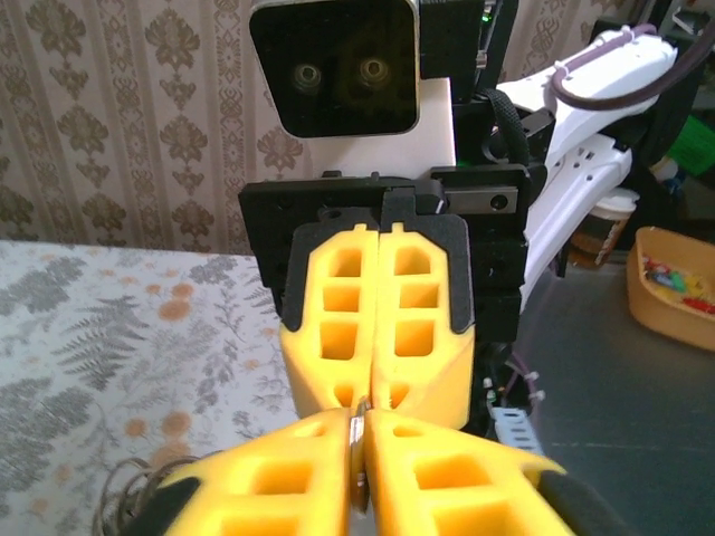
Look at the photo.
Let me know the depth of point (86, 19). Report lengths in inches. No need to be exact. Number only.
=> 21
Let me know the depth of point (279, 259). Report lengths in inches. No need to be exact. Number only.
=> 6
Let me know the depth of point (55, 306). Report lengths in inches. No need to be exact. Number only.
=> 22
Let me know the depth of point (170, 460). Report lengths in inches. No need to be exact. Number only.
=> 16
Let me know the depth of point (207, 250). Report lengths in inches. No need to be exact. Number only.
=> 30
